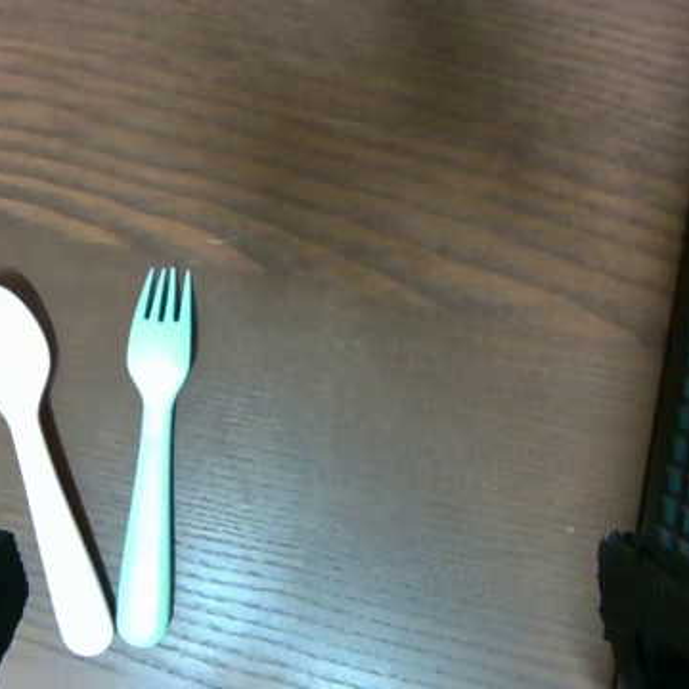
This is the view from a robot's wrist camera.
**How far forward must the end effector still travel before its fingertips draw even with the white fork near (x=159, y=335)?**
16.1cm.

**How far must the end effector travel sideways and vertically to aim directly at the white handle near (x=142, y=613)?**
Left by 6.7cm / down by 14.3cm.

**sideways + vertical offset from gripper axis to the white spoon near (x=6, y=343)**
Left by 12.3cm / down by 4.1cm.

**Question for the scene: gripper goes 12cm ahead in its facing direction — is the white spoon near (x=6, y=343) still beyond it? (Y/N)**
Y.

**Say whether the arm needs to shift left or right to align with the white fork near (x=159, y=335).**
Left.

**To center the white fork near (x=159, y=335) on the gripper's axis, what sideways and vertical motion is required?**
Left by 5.9cm / down by 3.7cm.

